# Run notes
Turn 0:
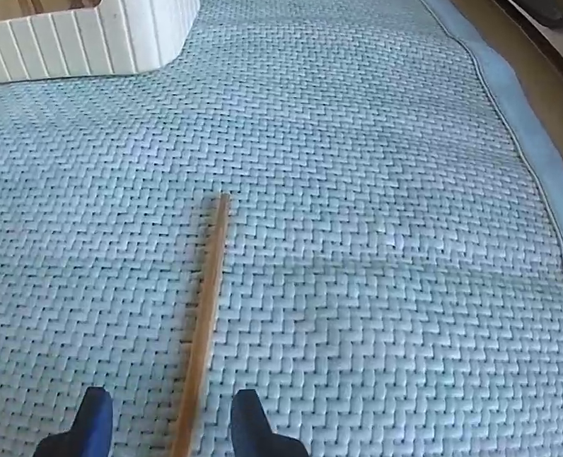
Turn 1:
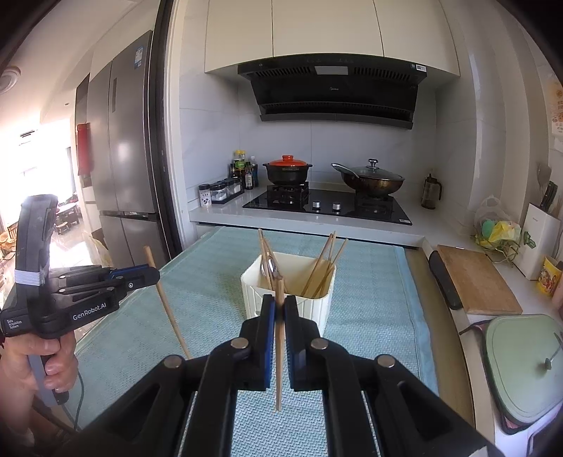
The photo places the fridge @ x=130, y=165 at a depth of thirty-five inches.
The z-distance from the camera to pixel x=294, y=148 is forty-nine inches.
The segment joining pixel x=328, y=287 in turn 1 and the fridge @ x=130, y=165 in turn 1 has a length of forty-five inches.
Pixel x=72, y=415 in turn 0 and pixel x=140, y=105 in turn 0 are six inches apart.
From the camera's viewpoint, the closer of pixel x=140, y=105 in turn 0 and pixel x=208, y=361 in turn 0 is pixel x=208, y=361 in turn 0.
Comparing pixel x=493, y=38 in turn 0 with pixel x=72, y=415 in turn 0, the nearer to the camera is pixel x=72, y=415 in turn 0.
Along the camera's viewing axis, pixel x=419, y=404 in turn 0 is five inches out.
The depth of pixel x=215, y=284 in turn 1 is twenty-two inches.
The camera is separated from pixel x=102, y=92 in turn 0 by nine inches.
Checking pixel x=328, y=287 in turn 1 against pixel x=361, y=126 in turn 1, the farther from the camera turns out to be pixel x=361, y=126 in turn 1.
